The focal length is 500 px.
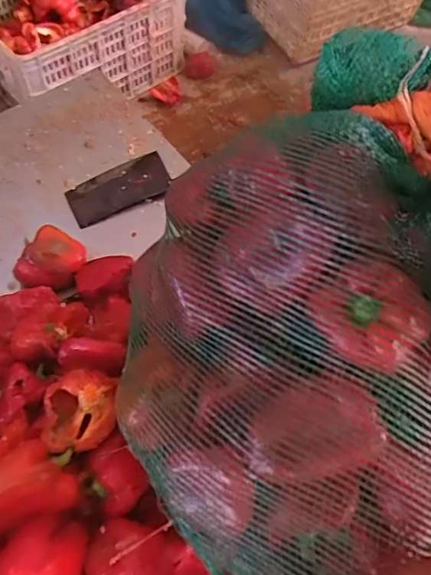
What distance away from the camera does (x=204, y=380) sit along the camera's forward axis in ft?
1.536

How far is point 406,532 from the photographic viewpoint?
42.4cm

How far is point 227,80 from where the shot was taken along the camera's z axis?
1.503 meters

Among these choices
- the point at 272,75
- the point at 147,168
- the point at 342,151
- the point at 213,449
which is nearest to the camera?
the point at 342,151

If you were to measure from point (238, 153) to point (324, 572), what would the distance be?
362 mm

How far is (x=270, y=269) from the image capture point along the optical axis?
1.392 feet

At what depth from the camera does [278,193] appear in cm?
41.2

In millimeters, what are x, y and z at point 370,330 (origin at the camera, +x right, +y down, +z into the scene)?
(122, 33, 398)

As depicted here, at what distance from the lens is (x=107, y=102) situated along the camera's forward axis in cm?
92.2

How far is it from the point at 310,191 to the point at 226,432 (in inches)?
8.40

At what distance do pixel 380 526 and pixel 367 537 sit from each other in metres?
0.013

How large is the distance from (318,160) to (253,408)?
21.4cm

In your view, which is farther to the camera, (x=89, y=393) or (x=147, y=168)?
(x=147, y=168)

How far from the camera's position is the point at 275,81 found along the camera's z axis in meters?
1.481

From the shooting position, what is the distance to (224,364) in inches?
17.92

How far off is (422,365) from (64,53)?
110.8cm

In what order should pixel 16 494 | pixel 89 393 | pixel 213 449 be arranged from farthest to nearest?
pixel 89 393 → pixel 16 494 → pixel 213 449

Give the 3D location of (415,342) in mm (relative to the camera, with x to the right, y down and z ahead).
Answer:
(159, 43, 404)

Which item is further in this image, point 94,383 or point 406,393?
point 94,383

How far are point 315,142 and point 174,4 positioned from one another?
1.117 m

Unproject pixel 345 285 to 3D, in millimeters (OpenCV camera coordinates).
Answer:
(105, -3, 403)

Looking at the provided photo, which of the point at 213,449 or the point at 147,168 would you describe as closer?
the point at 213,449

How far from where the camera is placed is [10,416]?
0.591m
